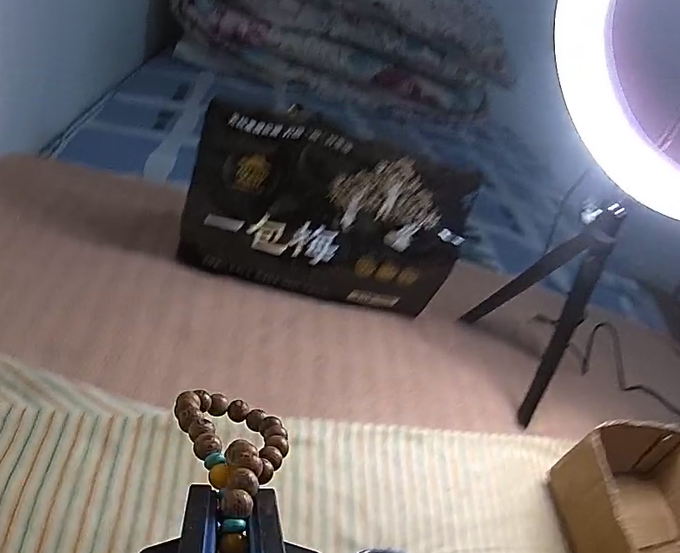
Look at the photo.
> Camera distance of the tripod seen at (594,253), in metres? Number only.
0.423
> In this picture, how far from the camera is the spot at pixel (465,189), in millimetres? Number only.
447
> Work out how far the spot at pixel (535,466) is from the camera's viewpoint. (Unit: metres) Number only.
0.397
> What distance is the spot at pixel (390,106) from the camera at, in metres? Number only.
1.128
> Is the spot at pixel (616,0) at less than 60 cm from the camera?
yes
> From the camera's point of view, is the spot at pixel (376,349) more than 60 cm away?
no
